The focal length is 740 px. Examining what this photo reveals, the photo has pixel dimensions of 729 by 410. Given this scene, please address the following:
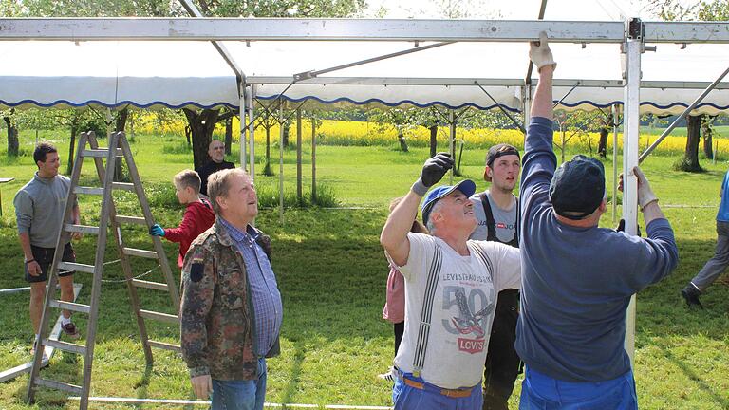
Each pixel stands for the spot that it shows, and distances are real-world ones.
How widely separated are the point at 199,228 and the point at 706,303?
5.64 m

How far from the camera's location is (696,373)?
579 centimetres

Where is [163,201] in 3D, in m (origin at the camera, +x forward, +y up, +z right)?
(16.28, 0.07, -4.40)

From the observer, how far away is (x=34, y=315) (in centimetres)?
593

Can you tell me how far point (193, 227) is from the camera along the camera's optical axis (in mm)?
5301

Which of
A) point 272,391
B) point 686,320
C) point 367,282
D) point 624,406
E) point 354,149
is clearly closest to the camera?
point 624,406

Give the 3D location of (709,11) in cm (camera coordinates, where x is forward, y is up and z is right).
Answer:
(1878, 488, 872)

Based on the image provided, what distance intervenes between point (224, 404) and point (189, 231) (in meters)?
2.18

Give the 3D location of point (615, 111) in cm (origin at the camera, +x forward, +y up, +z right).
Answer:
(1134, 143, 383)

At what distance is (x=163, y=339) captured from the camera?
650cm

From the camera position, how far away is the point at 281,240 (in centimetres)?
1183

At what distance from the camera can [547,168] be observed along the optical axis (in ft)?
9.00

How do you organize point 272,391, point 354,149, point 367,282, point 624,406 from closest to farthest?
point 624,406 → point 272,391 → point 367,282 → point 354,149

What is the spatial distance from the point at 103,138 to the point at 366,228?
17922 millimetres

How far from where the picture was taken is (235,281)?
3.19 meters

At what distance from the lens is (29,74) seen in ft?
26.6

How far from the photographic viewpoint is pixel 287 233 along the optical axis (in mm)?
12477

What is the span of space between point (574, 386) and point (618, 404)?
6.8 inches

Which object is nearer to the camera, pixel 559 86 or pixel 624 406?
pixel 624 406

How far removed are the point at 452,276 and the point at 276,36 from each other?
1.57 m

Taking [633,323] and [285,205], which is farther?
[285,205]

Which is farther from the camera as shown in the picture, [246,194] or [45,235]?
[45,235]

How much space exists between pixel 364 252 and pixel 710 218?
26.8 ft
